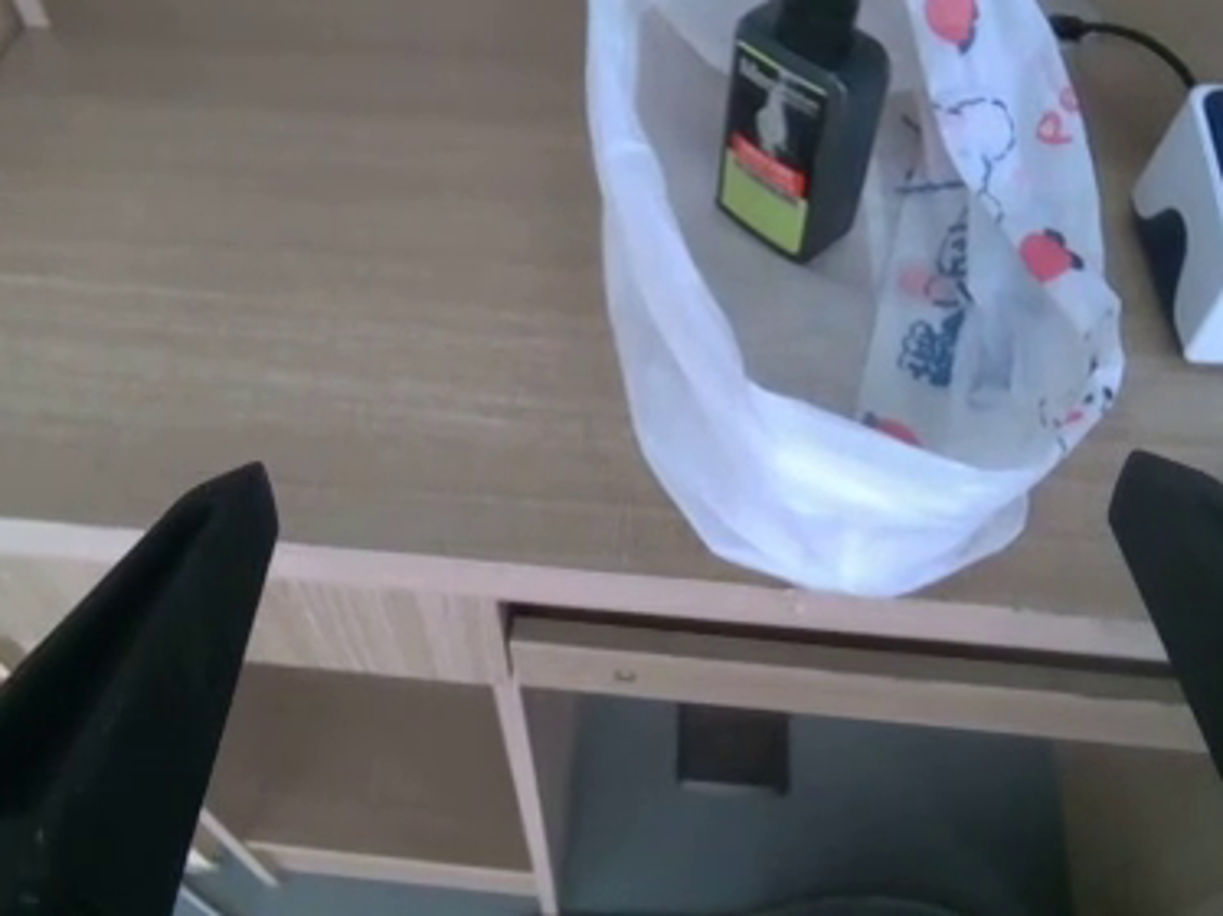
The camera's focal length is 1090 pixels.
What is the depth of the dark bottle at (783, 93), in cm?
47.0
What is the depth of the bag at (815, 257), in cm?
47.3
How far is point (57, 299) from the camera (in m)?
0.503
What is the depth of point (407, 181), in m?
0.548
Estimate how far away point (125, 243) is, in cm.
52.3
